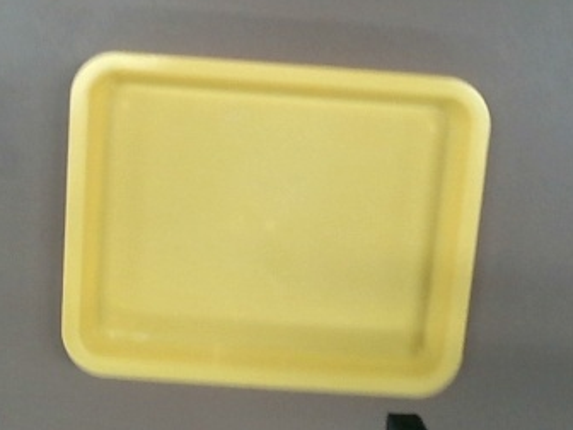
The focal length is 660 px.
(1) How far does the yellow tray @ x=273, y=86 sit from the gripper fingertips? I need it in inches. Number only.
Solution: 15.3
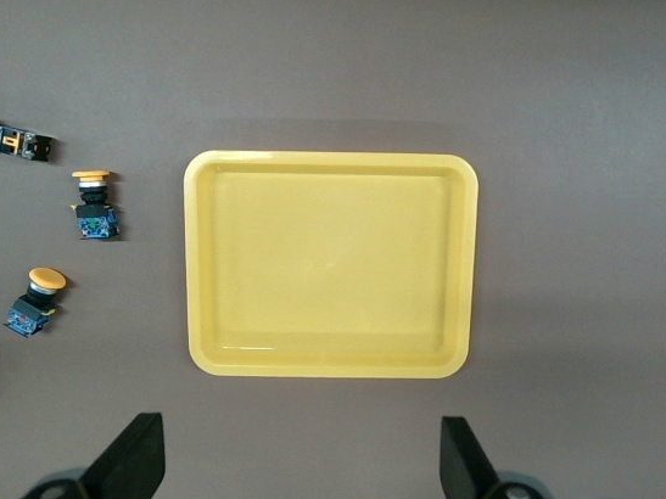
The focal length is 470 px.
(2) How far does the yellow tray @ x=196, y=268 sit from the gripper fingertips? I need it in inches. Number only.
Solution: 16.3
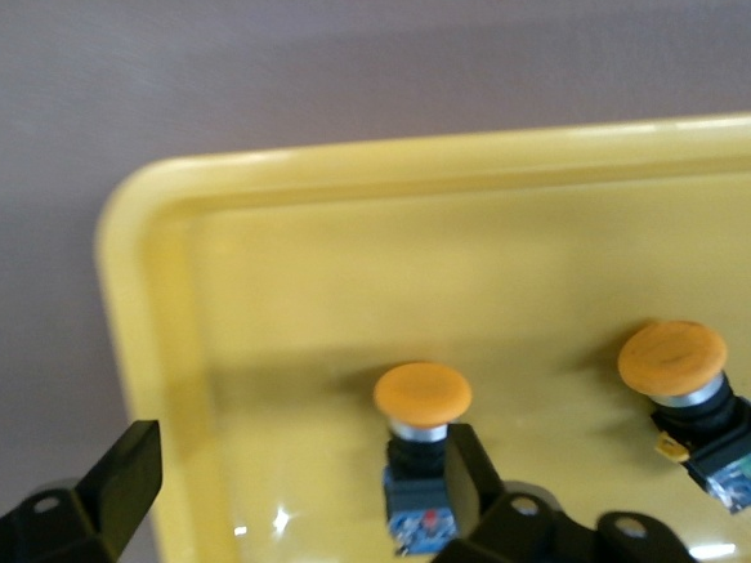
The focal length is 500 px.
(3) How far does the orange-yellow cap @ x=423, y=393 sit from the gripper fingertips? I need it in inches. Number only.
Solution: 2.3
